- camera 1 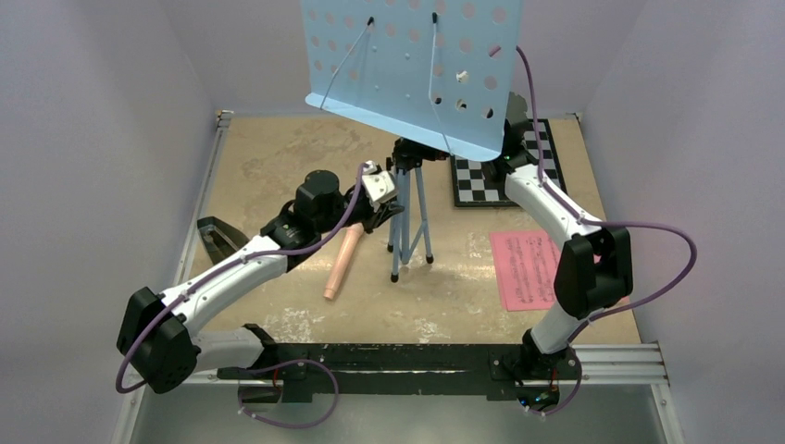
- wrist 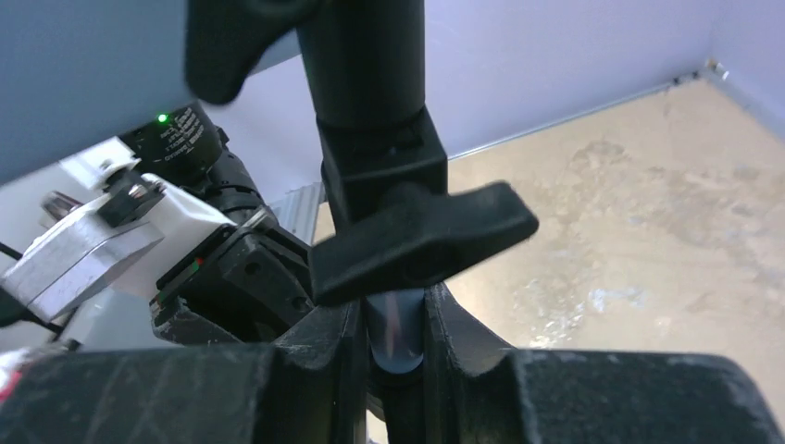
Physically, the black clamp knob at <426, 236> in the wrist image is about 0.04 m in length.
